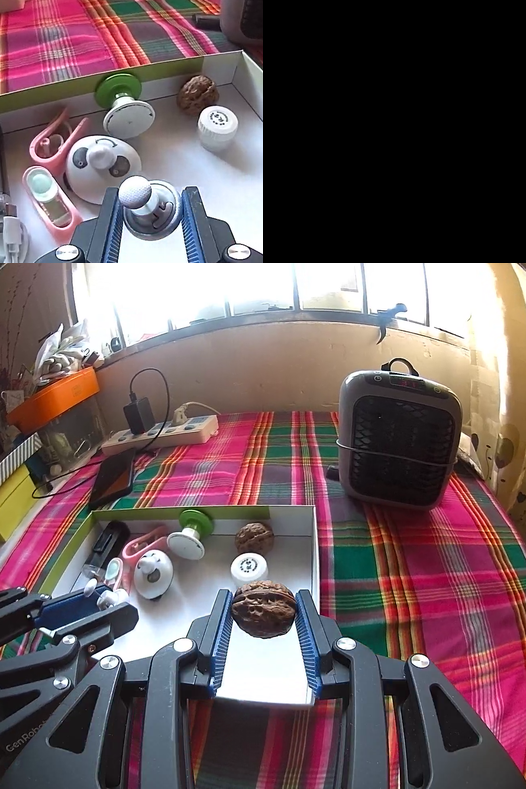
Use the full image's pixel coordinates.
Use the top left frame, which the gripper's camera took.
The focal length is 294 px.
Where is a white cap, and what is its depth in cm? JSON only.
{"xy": [217, 126], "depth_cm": 18.9}
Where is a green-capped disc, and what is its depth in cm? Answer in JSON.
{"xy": [125, 110], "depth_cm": 17.8}
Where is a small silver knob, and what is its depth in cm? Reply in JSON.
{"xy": [148, 212], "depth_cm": 10.5}
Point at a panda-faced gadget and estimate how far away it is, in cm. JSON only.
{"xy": [100, 162], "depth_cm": 16.0}
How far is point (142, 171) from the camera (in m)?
0.183
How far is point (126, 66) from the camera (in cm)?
25.7
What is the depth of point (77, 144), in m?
0.171
